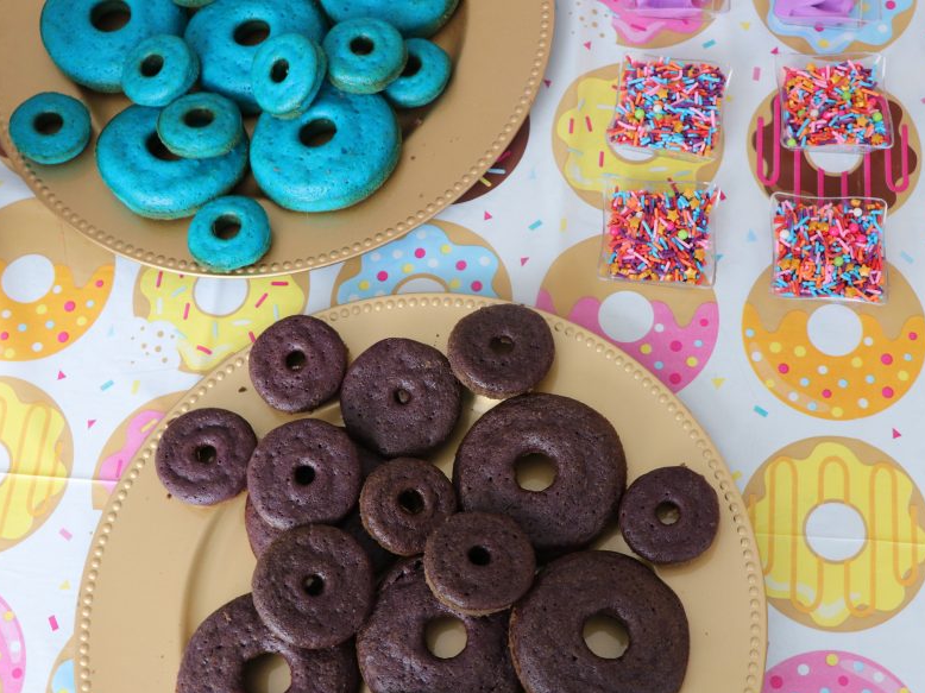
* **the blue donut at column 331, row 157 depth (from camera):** 650 millimetres
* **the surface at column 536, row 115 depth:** 710 millimetres
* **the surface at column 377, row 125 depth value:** 660 millimetres
